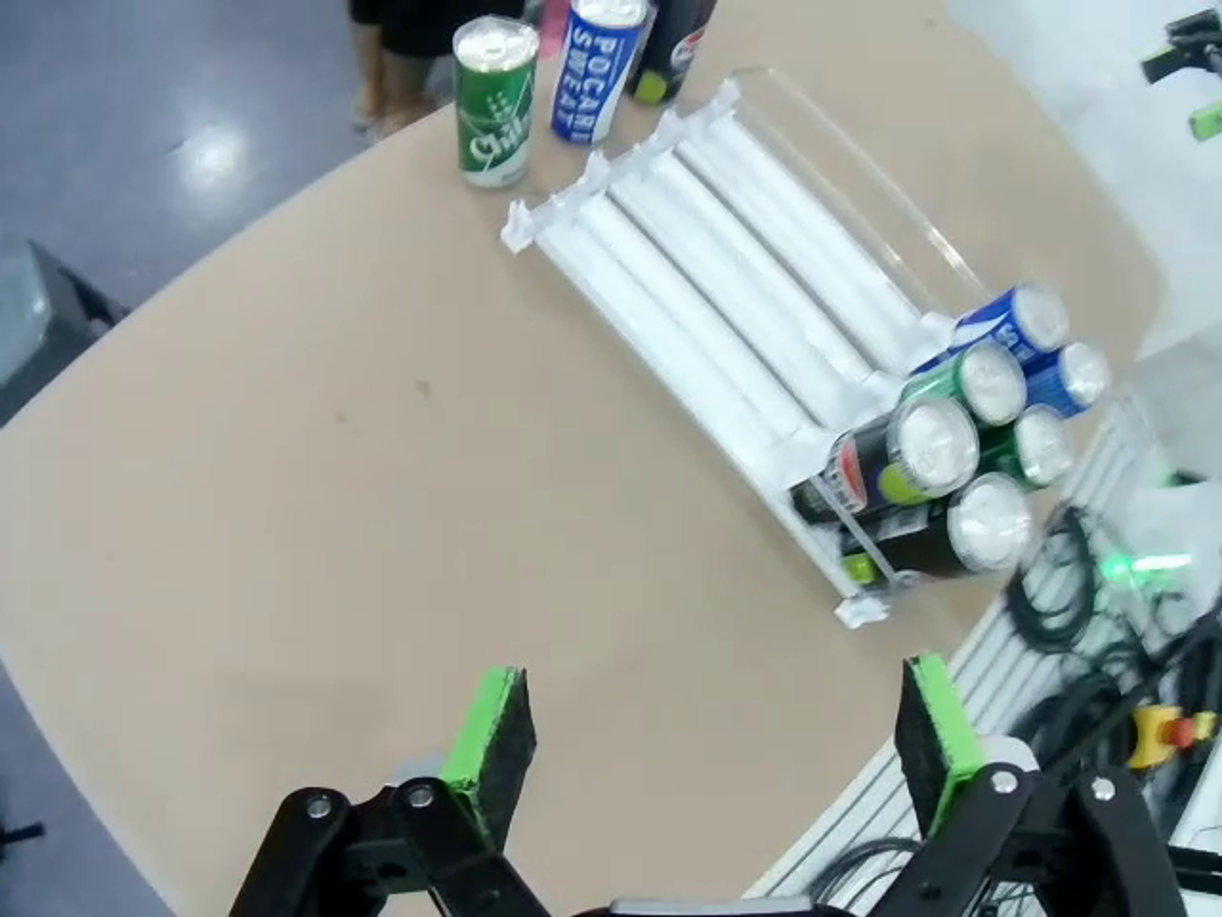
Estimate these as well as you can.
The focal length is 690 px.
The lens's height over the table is 44.0cm.
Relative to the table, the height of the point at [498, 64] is 13.0cm.
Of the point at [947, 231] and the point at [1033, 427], the point at [947, 231] is lower.
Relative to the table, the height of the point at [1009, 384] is 14.5cm.
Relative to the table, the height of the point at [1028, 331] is 14.3cm.
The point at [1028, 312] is 14.3cm above the table.
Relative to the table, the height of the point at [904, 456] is 14.6cm.
